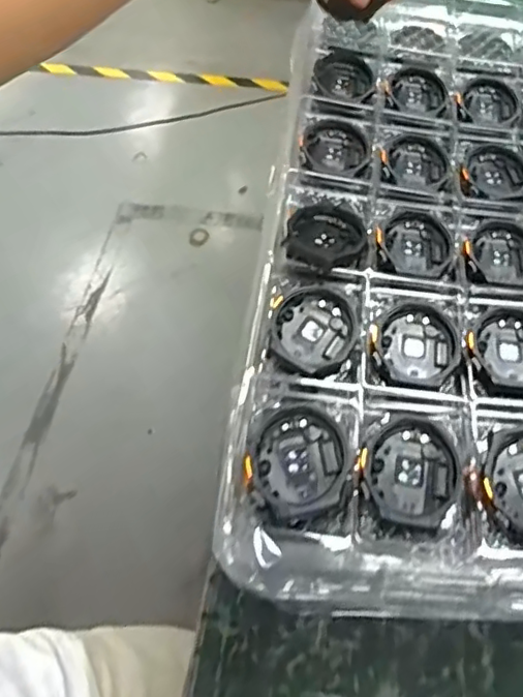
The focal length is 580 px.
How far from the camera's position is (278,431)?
0.31m

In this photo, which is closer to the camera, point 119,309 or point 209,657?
point 209,657

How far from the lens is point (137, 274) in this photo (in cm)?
138.3

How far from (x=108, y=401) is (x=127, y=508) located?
0.20m

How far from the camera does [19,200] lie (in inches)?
61.27

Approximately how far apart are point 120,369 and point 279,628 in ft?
3.20

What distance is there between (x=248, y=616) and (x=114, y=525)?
0.89 m

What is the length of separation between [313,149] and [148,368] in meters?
0.96

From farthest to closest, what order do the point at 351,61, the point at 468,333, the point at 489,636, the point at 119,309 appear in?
the point at 119,309
the point at 351,61
the point at 489,636
the point at 468,333

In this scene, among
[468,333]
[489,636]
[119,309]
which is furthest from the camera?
[119,309]

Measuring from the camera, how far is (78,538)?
1211 millimetres

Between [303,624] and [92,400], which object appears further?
[92,400]

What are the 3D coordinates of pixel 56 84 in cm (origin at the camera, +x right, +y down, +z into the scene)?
(-60.9, -80.6, 169.8)

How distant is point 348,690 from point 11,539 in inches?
36.95

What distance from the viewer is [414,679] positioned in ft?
1.19

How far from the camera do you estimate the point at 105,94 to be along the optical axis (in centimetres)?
168.5

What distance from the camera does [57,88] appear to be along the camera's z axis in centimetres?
169.5

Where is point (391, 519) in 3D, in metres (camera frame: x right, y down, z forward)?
(0.063, 0.073, 0.290)

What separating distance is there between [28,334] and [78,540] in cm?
42.9

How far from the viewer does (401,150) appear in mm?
387

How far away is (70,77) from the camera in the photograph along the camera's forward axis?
1.72 metres

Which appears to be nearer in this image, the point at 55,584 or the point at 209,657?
the point at 209,657

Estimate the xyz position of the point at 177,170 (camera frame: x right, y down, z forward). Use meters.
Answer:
(-0.228, -0.506, 1.568)
